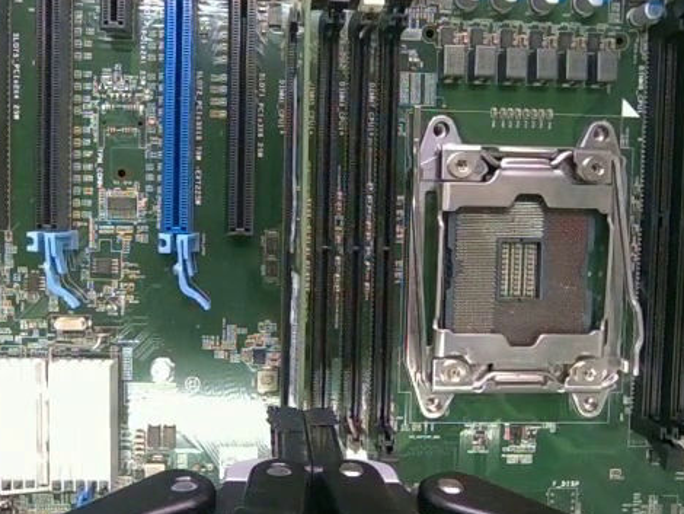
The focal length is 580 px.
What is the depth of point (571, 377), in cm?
19.6
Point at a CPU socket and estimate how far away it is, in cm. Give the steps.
Location: (521, 274)
Opposite edges: (523, 147), (523, 392)
Size in the image = 392 - 147 = 245 px
Real size ≈ 8.4 cm
Depth = focal length * real size / size in the image = 580 * 8.4 / 245 = 19.9 cm
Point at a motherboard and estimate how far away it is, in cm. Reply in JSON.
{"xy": [182, 165], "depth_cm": 18.6}
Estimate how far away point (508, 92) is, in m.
0.196
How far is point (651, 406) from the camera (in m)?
0.199
